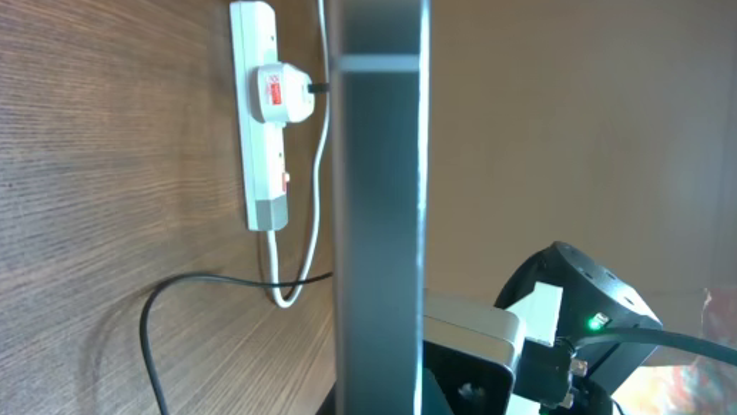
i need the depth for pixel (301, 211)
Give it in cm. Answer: approx. 59.2 centimeters
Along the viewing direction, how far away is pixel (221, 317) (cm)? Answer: approx. 38.2 centimeters
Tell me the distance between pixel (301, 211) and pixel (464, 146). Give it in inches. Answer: approx. 13.6 inches
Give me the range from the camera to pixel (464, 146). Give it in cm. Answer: approx. 80.1 centimeters
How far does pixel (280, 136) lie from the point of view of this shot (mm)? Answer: approx. 450 millimeters
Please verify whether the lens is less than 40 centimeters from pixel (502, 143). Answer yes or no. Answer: no
